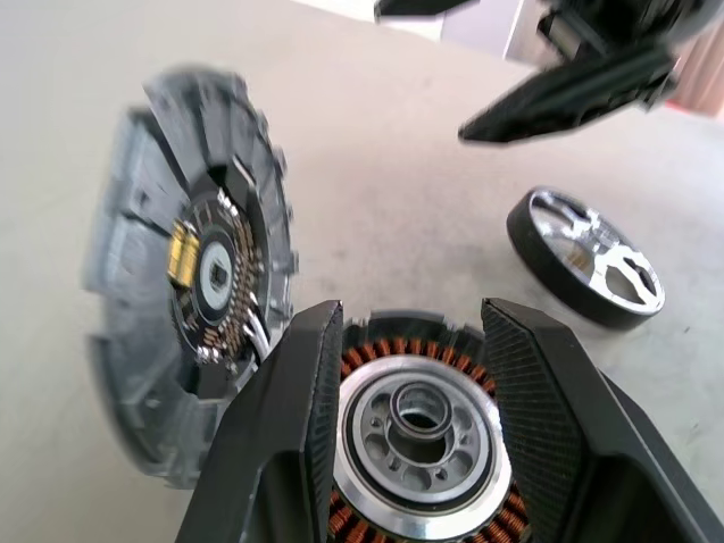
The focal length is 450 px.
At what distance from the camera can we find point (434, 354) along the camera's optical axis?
0.16 meters

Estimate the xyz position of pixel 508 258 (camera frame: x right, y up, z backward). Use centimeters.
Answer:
(7.6, 0.7, -23.1)

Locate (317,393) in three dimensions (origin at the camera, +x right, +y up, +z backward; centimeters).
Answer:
(-0.7, -2.0, -7.4)

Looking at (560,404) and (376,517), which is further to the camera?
(376,517)

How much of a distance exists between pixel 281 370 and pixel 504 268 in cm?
16.9

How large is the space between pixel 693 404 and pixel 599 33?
0.15 metres

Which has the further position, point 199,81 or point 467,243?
point 467,243

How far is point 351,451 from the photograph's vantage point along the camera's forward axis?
128 millimetres

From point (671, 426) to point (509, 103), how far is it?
0.451 feet

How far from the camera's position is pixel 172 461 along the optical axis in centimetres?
7.3

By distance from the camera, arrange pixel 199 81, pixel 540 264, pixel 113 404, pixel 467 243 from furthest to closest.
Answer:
pixel 467 243 → pixel 540 264 → pixel 199 81 → pixel 113 404

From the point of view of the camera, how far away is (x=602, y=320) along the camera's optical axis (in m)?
0.19

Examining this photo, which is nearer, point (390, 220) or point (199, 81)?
point (199, 81)

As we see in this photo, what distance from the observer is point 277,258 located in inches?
5.33

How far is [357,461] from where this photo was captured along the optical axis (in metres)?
0.13

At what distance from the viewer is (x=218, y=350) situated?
10.2 cm

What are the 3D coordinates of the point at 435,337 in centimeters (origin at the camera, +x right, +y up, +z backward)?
(2.7, -2.4, -16.2)

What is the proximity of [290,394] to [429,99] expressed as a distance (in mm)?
344

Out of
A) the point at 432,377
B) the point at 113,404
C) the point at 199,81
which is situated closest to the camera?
the point at 113,404

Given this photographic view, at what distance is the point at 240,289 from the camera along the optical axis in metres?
0.12

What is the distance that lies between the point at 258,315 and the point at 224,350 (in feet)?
0.07

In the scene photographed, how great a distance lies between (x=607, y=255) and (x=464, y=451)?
123mm

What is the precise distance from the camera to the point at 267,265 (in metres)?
0.13
